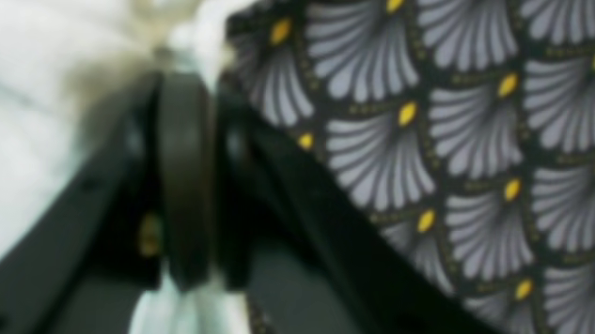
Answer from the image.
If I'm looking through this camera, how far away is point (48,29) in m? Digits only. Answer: 0.098
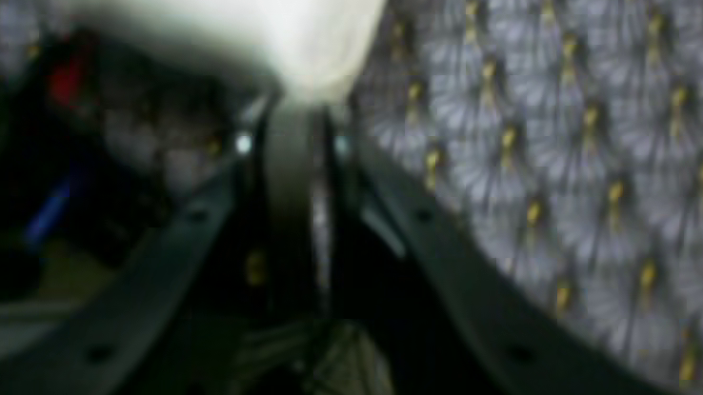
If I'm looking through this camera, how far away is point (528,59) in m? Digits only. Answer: 0.192
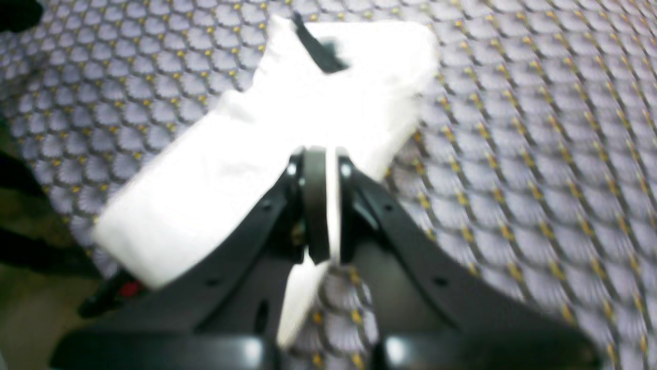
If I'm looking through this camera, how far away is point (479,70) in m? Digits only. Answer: 0.241
